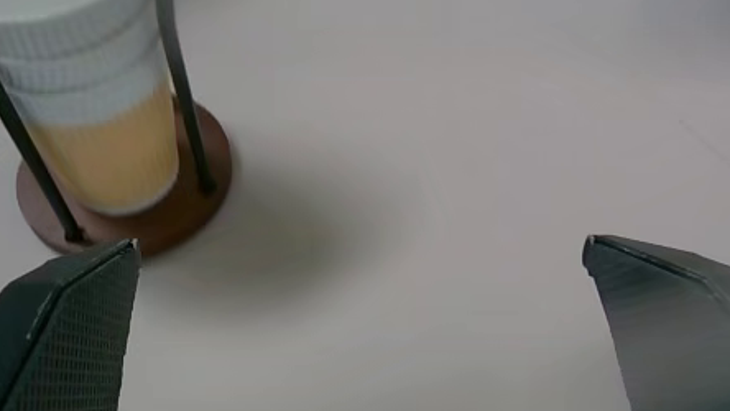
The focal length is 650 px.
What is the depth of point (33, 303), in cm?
7.3
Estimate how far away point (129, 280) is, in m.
0.098
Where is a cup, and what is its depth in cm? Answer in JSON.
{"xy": [50, 27], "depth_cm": 20.1}
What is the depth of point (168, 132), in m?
0.283
